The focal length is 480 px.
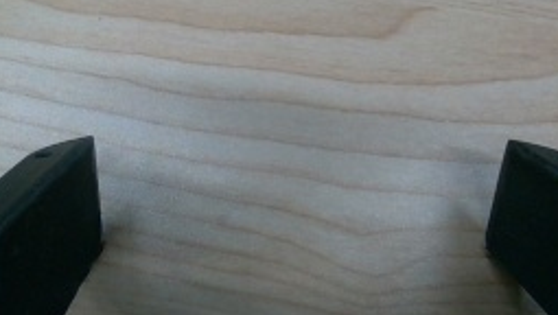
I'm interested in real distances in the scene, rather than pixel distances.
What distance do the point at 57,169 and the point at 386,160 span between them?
0.231 feet

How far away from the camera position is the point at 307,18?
12.8 centimetres

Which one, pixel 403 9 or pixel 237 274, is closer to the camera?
pixel 237 274

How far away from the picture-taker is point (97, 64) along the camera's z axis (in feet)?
0.387

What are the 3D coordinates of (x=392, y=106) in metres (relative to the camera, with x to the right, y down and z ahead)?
(0.027, -0.013, 0.117)

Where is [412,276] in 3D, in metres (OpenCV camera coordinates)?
(0.027, 0.024, 0.100)

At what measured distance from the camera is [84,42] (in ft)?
0.396

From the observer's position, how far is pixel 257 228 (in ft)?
0.336

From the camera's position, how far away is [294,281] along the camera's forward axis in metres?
0.098

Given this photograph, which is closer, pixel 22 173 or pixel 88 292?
pixel 22 173

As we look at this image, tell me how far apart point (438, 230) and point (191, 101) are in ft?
0.208

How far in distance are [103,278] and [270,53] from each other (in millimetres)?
67

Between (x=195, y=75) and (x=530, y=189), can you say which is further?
(x=195, y=75)

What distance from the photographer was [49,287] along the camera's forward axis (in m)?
0.070

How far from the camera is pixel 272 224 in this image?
0.337ft

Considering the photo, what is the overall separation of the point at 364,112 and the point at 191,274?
0.055 metres

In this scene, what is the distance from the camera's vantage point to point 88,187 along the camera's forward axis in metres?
0.083

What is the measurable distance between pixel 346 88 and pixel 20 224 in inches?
3.20

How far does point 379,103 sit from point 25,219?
83mm

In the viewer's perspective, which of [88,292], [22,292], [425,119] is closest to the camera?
[22,292]

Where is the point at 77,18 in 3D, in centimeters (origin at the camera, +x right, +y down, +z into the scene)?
(-5.5, -3.8, 12.4)

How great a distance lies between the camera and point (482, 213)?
10.7 cm

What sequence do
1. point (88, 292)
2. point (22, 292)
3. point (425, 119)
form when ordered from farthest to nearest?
1. point (425, 119)
2. point (88, 292)
3. point (22, 292)
